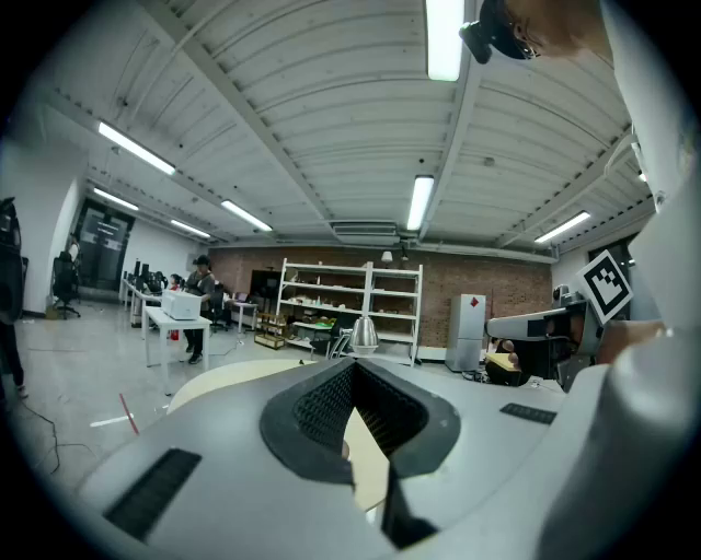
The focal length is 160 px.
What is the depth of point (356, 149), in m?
1.598
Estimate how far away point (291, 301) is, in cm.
341.0
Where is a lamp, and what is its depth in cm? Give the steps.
Position in the image: (363, 333)
Opposite edges: (350, 338), (376, 332)
Size in the image = sqrt((376 - 350)^2 + (338 - 332)^2) = 27 px
True size: about 5.2 cm
Depth = focal length * true size / size in the image = 160 * 5.2 / 27 = 30.8 cm
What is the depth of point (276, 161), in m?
1.599
